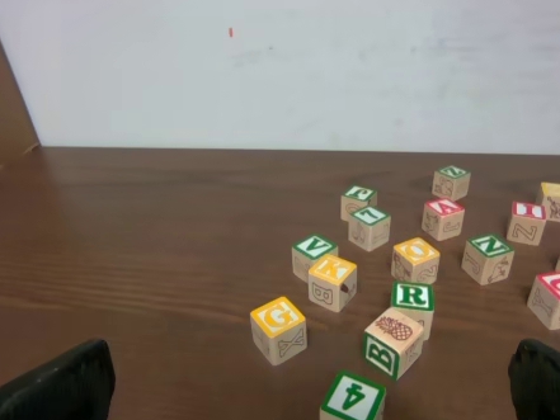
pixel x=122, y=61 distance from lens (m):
0.618
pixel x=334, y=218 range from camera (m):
0.453
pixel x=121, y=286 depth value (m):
0.381
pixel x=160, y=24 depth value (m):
0.581
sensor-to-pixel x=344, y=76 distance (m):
0.564
